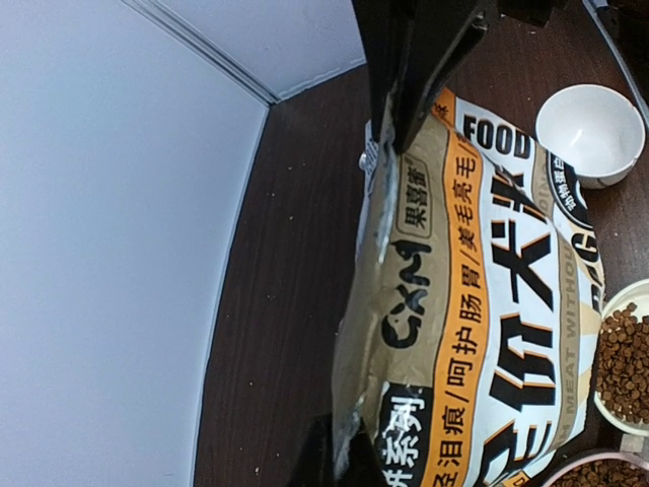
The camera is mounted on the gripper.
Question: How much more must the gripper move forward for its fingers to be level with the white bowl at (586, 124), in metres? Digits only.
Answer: 0.260

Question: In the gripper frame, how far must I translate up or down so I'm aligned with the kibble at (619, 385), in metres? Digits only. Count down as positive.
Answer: 0.092

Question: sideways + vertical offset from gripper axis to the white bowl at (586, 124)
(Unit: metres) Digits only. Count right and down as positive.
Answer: (0.276, -0.099)

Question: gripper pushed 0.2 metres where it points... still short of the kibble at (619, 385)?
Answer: Nope

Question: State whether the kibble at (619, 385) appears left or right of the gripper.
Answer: right

